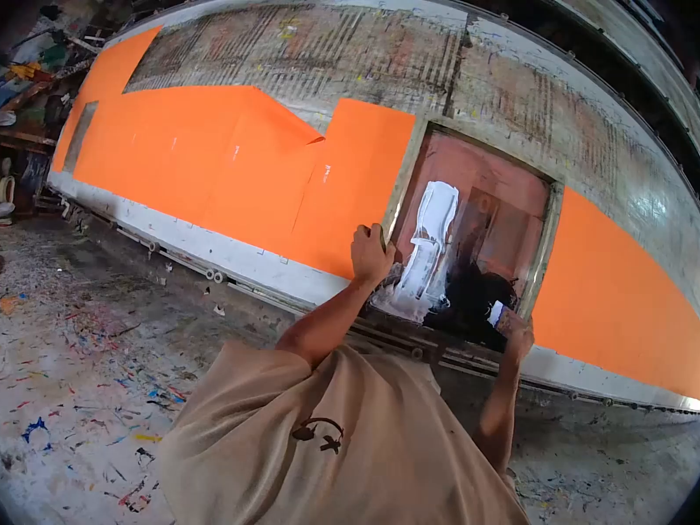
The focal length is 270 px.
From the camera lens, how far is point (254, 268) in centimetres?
69.6

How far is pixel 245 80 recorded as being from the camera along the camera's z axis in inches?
26.85

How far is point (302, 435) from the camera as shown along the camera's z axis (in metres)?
0.191

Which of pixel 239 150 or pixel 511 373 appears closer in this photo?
pixel 511 373

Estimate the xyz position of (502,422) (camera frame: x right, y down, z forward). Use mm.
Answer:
(290, 296, 378)

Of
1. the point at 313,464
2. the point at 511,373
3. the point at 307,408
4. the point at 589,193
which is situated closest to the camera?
the point at 313,464

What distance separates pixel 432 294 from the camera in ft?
2.171

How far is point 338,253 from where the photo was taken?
689 millimetres

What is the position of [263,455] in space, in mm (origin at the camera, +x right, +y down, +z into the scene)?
(-63, 144, 155)

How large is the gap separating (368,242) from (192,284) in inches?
53.09

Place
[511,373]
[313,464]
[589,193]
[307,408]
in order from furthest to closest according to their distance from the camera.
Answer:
[589,193] → [511,373] → [307,408] → [313,464]

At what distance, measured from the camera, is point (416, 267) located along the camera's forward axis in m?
0.665

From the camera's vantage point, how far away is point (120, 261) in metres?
1.404

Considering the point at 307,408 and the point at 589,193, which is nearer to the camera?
the point at 307,408

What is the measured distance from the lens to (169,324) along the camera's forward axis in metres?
1.093

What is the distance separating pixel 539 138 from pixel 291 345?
33.09 inches

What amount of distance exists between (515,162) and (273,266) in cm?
72.0

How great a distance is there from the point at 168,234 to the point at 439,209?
818mm

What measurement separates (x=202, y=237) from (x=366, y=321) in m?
0.538

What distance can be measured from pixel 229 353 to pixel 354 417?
16.7cm

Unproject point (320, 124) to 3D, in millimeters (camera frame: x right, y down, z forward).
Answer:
(-79, -379, 668)

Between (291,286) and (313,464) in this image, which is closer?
(313,464)

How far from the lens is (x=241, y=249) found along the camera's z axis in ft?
2.314
